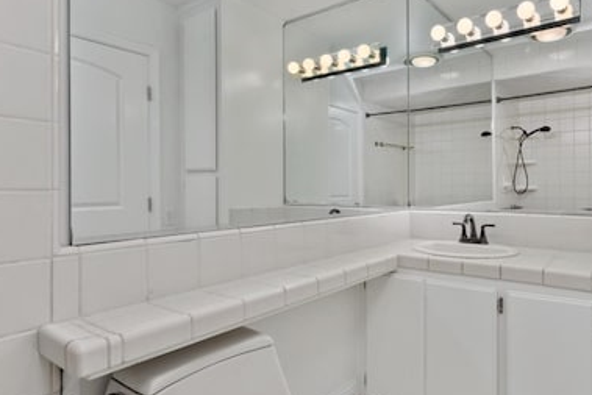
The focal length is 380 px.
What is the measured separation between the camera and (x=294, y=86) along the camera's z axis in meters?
2.15

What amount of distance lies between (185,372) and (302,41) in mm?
1749

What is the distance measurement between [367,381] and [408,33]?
2.21 metres

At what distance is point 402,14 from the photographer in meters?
2.49

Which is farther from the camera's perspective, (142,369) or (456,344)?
(456,344)

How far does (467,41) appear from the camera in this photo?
2.23 meters

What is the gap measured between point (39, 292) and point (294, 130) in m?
1.38

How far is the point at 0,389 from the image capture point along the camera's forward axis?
3.35 ft

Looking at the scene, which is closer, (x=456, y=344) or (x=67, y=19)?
(x=67, y=19)

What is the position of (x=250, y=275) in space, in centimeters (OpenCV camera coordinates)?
(-15, 29, 150)

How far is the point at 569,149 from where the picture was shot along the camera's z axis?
181cm

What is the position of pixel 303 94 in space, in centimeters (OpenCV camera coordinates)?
(7, -60, 221)

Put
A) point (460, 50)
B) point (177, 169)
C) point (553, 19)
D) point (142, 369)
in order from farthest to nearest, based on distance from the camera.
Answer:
point (460, 50)
point (553, 19)
point (177, 169)
point (142, 369)

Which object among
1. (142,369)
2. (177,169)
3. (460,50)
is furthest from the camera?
(460,50)

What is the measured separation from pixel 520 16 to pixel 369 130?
1136 mm

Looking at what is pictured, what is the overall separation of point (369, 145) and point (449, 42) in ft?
2.81

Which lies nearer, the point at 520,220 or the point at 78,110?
the point at 78,110

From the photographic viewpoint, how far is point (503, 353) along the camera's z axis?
4.90 feet

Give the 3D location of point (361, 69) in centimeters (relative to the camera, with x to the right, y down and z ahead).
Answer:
(46, -85, 248)

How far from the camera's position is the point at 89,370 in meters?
0.93

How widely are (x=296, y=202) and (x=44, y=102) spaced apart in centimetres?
112

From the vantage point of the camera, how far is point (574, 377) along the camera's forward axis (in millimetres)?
1304

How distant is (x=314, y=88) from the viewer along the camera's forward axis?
2281 millimetres
